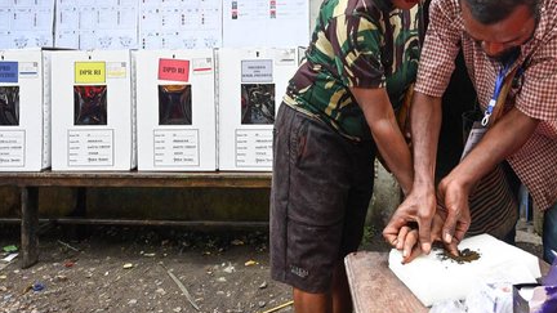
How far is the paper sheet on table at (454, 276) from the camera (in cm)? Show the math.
Endpoints: (399, 279), (537, 257)
Real size ≈ 35.1 cm
Size in the image = sqrt((537 - 399)^2 + (279 - 257)^2) = 140 px
Focal length ≈ 490 px
Depth = focal length * real size / size in the image = 490 * 35.1 / 140 = 122.8 cm
